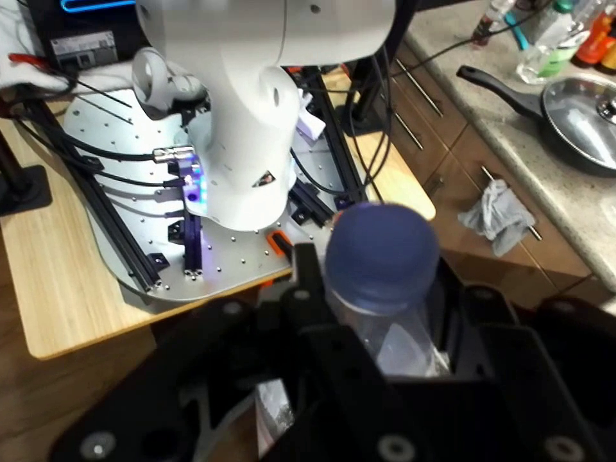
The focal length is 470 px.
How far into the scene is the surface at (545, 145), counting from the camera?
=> The surface at (545, 145) sits about 41.3 inches away.
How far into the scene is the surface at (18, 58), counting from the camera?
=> The surface at (18, 58) sits about 29.7 inches away.
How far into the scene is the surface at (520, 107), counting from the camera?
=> The surface at (520, 107) sits about 40.2 inches away.
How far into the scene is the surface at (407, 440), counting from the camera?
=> The surface at (407, 440) sits about 2.8 inches away.
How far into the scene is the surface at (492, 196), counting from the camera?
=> The surface at (492, 196) sits about 41.7 inches away.
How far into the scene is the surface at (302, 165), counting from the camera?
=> The surface at (302, 165) sits about 32.8 inches away.
